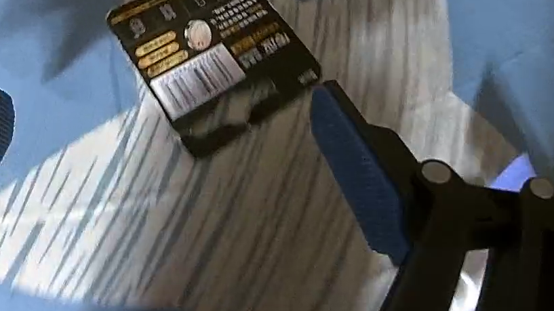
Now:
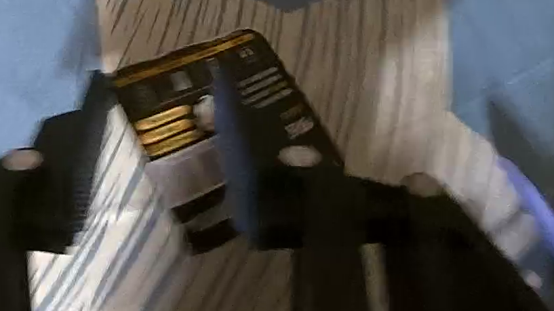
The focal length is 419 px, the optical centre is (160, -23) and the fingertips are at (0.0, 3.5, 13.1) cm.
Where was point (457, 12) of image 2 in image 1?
out of view
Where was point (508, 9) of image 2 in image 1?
out of view
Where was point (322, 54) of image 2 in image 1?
[335, 41]
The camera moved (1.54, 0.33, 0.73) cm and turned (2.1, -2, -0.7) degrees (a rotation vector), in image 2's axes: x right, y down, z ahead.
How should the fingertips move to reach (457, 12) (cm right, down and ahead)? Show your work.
In image 1: out of view, so can't triangulate
Estimated depth ~ 15.4 cm
Right of the camera ~ 13.5 cm
Down from the camera ~ 1.6 cm
Offset = (right, down, depth) - fingertips = (13.5, 1.6, 15.4) - (0.0, 3.5, 13.1) = (13.5, -1.9, 2.3) cm
Would the fingertips close on that exact spot? no
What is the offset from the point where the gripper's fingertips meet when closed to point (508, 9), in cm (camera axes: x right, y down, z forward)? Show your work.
In image 1: out of view, so can't triangulate
Estimated depth ~ 15.3 cm
Right of the camera ~ 17.3 cm
Down from the camera ~ 1.6 cm
Offset = (right, down, depth) - fingertips = (17.3, 1.6, 15.3) - (0.0, 3.5, 13.1) = (17.3, -1.9, 2.2) cm
Would the fingertips close on that exact spot? no
